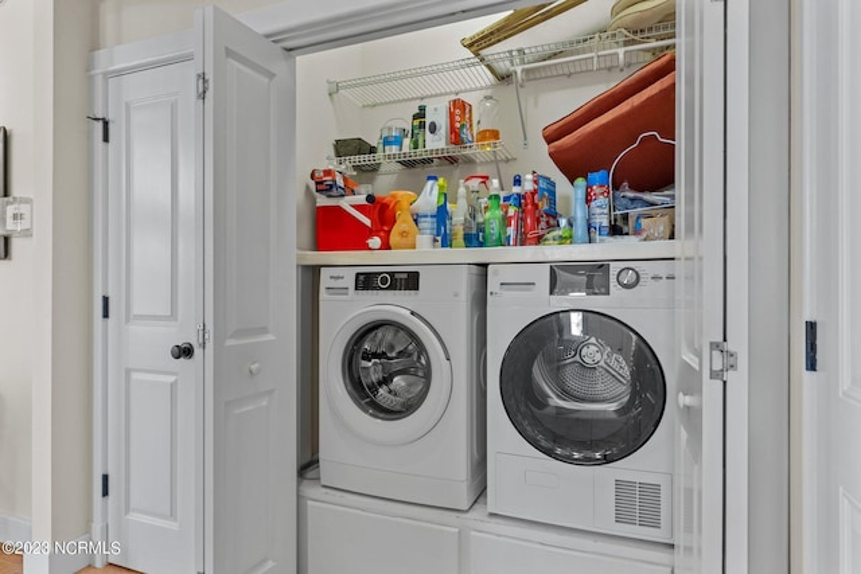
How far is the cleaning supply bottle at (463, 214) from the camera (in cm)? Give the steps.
Edge pixels: (462, 179), (464, 247)
True size: about 29.2 cm
Size in pixels = sqrt((464 - 462)^2 + (247 - 179)^2) = 68 px
Focal length: about 510 px
Distance from the camera = focal length * true size / size in pixels = 510 * 29.2 / 68 = 219.0 cm
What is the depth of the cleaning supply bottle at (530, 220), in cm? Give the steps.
Edge pixels: (530, 189), (531, 245)
True size: about 22.3 cm
Size in pixels = sqrt((531 - 530)^2 + (245 - 189)^2) = 56 px
Distance from the camera = focal length * true size / size in pixels = 510 * 22.3 / 56 = 203.1 cm
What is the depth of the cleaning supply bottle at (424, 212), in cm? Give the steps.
Edge pixels: (428, 175), (426, 249)
True size: about 31.2 cm
Size in pixels = sqrt((428 - 426)^2 + (249 - 175)^2) = 74 px
Distance from the camera = focal length * true size / size in pixels = 510 * 31.2 / 74 = 215.0 cm
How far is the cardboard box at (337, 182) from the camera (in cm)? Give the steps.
Edge pixels: (313, 187), (358, 185)
True size: about 19.8 cm
Size in pixels = sqrt((358 - 313)^2 + (187 - 185)^2) = 45 px
Distance from the camera = focal length * true size / size in pixels = 510 * 19.8 / 45 = 224.4 cm
